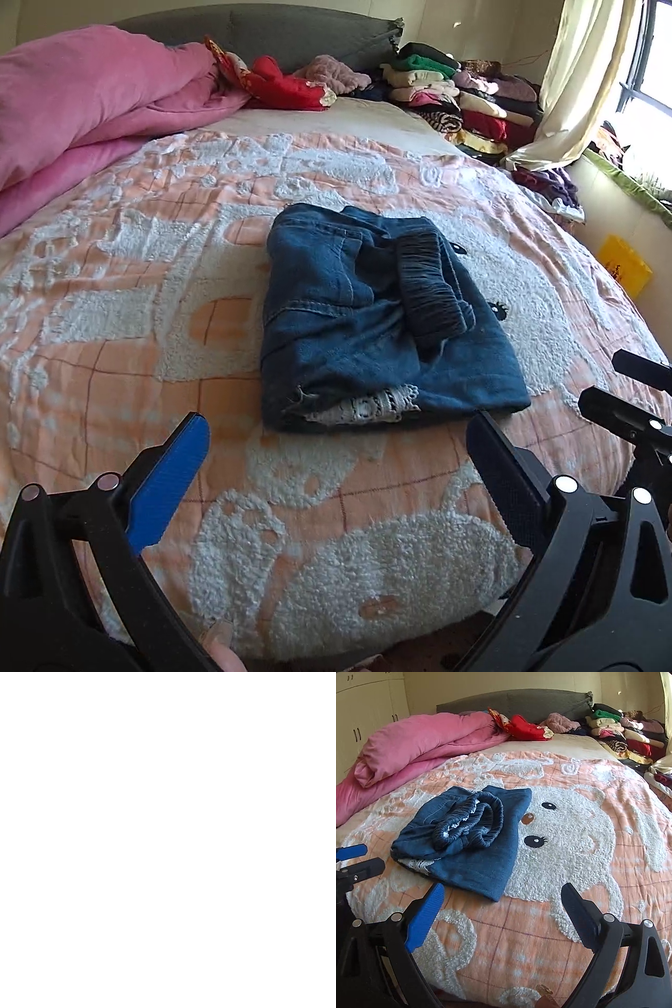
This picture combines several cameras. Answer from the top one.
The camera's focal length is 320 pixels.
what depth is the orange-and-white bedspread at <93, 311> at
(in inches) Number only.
8.3
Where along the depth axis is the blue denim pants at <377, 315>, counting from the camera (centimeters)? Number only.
18.0
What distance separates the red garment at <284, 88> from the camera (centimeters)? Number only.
78.1
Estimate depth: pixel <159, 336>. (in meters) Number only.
0.204
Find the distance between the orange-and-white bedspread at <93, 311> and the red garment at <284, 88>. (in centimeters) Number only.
95.4
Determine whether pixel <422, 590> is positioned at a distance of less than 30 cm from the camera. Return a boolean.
True
